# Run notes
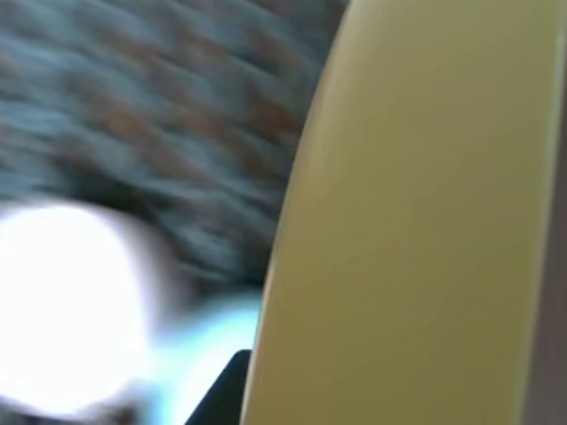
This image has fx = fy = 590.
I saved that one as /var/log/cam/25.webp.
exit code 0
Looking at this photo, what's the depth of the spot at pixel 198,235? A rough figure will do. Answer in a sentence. Relative to the camera, the spot at pixel 198,235 sits at a depth of 39 cm.
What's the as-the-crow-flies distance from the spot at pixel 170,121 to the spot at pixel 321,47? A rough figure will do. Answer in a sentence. Measured in 3D, the distance from the spot at pixel 170,121 to the spot at pixel 321,47 is 12 cm.
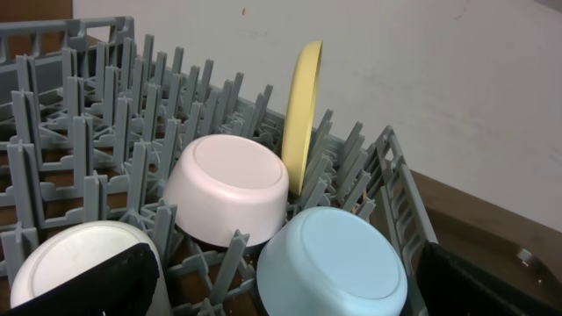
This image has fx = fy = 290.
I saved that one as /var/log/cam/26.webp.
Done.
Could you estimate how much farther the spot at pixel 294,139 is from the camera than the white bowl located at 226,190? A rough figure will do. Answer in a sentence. The offset in depth of the spot at pixel 294,139 relative to the white bowl located at 226,190 is 5 cm.
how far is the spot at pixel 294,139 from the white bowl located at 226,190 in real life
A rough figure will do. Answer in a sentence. The vector from the white bowl located at 226,190 to the spot at pixel 294,139 has a length of 8 cm.
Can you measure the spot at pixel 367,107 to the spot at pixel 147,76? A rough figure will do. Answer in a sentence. The distance from the spot at pixel 367,107 to the spot at pixel 147,76 is 41 cm.
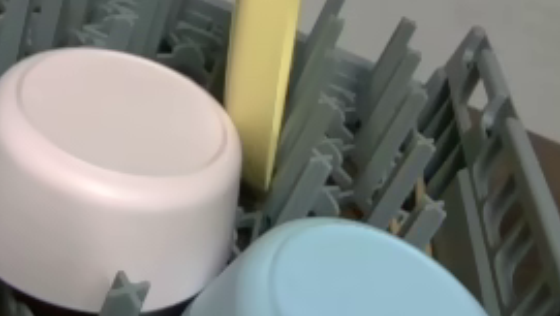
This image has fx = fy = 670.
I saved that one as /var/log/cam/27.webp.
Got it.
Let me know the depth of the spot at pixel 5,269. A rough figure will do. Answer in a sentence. From the lens, the spot at pixel 5,269 is about 23 cm away.
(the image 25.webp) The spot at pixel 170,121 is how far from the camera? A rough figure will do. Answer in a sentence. The spot at pixel 170,121 appears at a camera distance of 42 cm.
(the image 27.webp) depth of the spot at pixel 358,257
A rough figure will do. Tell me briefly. The depth of the spot at pixel 358,257 is 24 cm.
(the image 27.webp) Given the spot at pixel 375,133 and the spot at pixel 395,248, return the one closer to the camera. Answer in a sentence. Looking at the spot at pixel 375,133 and the spot at pixel 395,248, what sits nearer the lens is the spot at pixel 395,248.
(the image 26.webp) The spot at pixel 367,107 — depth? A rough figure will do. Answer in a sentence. From the lens, the spot at pixel 367,107 is about 58 cm away.
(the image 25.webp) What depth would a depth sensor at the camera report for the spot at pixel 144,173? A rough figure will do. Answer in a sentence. The camera sees the spot at pixel 144,173 at a depth of 40 cm.
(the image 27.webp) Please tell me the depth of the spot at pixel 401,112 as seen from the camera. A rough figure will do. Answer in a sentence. From the lens, the spot at pixel 401,112 is about 40 cm away.
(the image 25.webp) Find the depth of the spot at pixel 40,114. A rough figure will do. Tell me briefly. The spot at pixel 40,114 sits 42 cm from the camera.
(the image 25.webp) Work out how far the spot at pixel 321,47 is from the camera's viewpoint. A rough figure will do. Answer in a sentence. Looking through the camera, the spot at pixel 321,47 is about 43 cm away.
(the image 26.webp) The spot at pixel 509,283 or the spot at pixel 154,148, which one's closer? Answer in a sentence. The nearer to the camera, of the spot at pixel 154,148 and the spot at pixel 509,283, is the spot at pixel 154,148.
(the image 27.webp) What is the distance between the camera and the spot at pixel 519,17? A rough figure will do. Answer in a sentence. The camera is separated from the spot at pixel 519,17 by 59 cm.
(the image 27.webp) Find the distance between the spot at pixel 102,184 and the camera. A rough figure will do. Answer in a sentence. Looking through the camera, the spot at pixel 102,184 is about 22 cm away.
